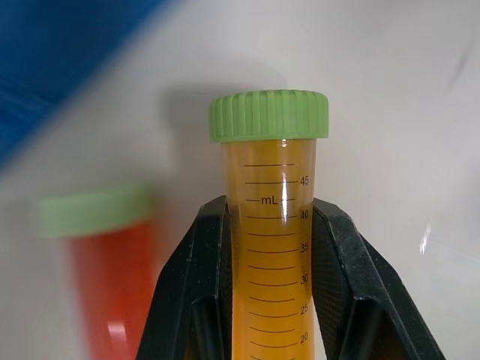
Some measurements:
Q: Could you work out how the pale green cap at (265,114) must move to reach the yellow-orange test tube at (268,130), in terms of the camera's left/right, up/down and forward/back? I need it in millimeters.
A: 1 right, 4 down, 1 forward
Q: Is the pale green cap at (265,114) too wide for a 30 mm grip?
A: no
